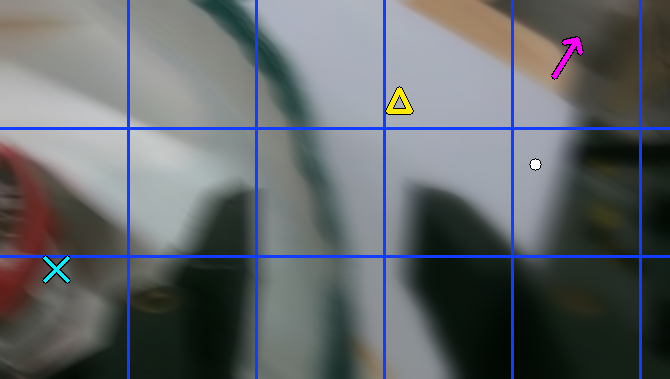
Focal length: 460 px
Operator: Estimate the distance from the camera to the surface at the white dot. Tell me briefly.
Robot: Roughly 0.298 m.
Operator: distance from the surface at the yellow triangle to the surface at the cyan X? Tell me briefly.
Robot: ~0.215 m
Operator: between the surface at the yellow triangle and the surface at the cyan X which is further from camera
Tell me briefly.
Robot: Probably the surface at the yellow triangle.
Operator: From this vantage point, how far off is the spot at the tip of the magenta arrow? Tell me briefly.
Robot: Around 1.549 m.
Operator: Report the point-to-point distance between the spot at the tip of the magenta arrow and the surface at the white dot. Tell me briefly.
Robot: The distance is about 1.487 m.
